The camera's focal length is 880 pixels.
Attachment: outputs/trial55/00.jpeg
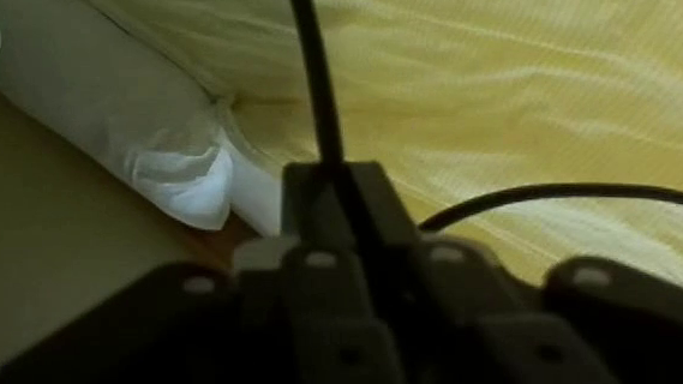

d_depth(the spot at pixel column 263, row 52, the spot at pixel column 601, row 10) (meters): 0.48
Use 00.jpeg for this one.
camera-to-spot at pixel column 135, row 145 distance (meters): 1.63
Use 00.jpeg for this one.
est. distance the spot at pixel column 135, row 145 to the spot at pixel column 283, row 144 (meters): 0.37
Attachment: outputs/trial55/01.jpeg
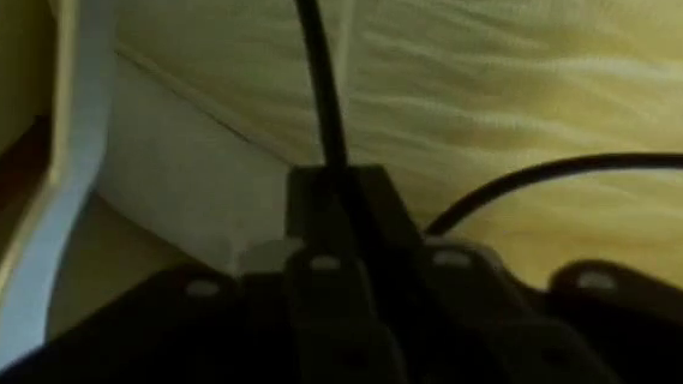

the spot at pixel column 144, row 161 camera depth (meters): 1.58
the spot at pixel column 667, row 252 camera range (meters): 1.07
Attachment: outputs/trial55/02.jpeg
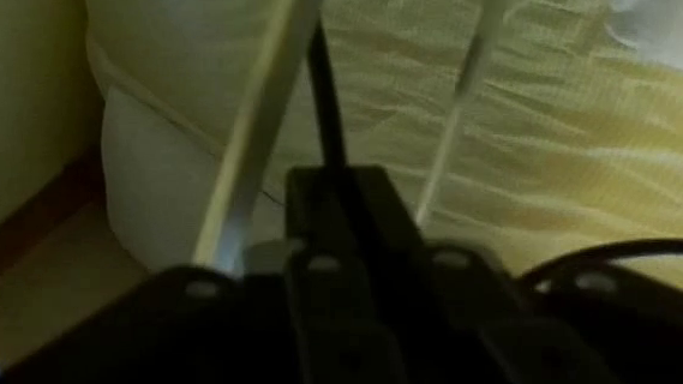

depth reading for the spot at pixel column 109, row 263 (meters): 1.83
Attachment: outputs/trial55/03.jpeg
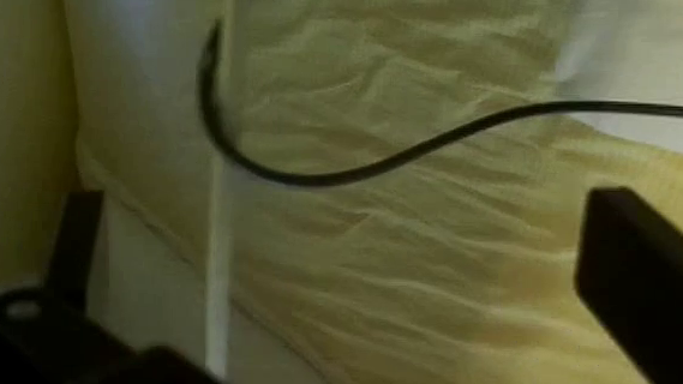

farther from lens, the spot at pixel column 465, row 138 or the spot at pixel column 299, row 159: spot at pixel column 299, row 159
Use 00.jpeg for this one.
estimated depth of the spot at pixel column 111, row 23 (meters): 1.56
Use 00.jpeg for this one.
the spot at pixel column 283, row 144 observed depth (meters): 1.41
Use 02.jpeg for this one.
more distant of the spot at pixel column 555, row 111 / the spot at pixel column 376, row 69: spot at pixel column 376, row 69
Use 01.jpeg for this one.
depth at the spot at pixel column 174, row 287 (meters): 0.12
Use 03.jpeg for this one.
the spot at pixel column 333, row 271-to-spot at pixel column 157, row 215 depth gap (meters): 0.26
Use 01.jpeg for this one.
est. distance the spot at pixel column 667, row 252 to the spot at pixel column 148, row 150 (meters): 0.87
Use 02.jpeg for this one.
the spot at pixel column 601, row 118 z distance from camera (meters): 0.91
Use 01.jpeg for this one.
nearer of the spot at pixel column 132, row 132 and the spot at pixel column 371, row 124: spot at pixel column 371, row 124
